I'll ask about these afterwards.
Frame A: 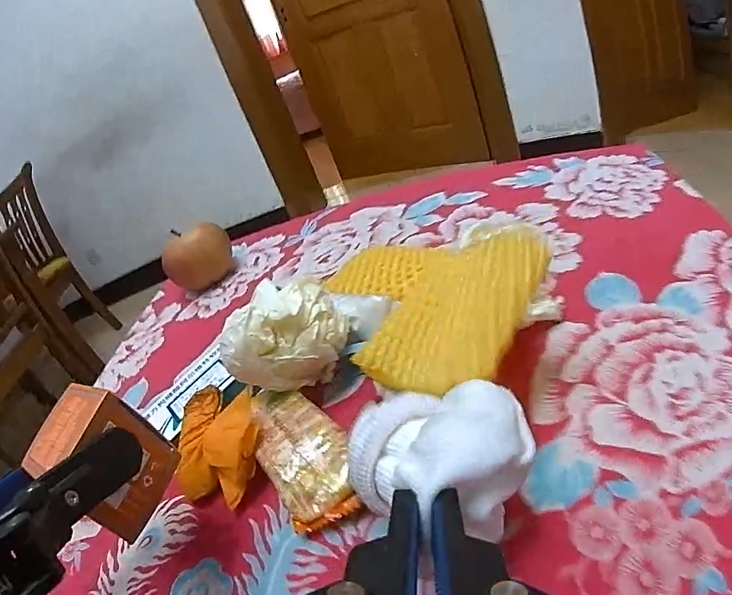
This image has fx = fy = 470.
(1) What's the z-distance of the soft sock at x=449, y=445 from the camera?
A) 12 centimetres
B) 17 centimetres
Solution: A
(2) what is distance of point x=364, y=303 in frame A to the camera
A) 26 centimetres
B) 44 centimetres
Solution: A
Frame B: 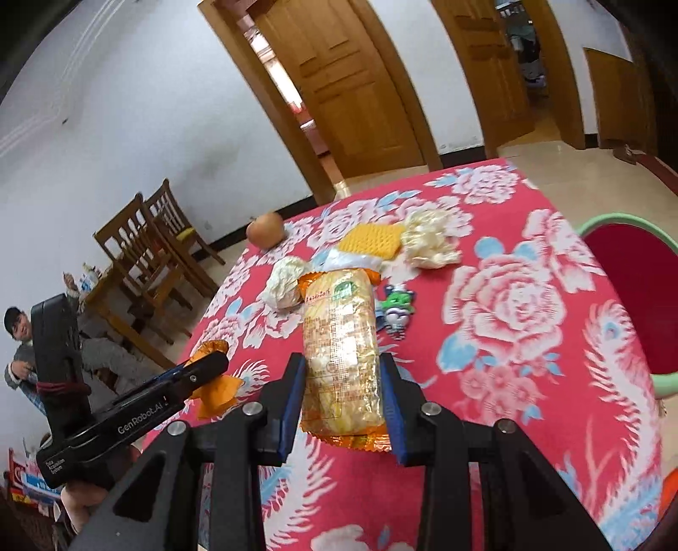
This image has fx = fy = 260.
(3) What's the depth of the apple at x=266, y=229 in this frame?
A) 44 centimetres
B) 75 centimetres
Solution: A
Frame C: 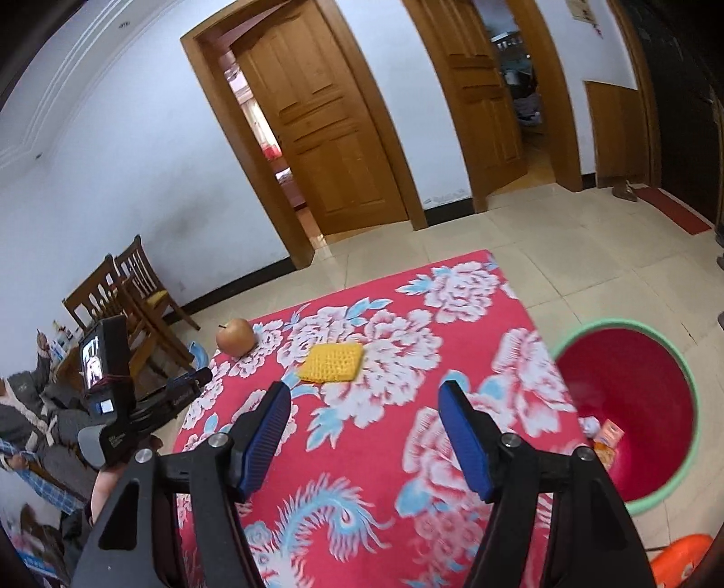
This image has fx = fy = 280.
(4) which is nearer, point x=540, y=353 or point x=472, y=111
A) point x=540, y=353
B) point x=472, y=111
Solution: A
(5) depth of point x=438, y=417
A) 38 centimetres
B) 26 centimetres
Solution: B
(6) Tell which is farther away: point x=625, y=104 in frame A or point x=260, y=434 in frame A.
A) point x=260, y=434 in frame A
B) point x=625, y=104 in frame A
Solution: B
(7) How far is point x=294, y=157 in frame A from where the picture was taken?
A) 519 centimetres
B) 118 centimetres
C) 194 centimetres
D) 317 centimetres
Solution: C
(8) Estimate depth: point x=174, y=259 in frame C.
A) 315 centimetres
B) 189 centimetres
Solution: B
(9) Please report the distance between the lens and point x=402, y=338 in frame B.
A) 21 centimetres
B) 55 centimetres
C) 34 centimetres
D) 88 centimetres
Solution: A
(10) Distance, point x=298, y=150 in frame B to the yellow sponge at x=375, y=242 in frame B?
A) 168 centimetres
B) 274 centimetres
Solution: A
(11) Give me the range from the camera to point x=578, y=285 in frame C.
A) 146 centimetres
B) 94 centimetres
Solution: B
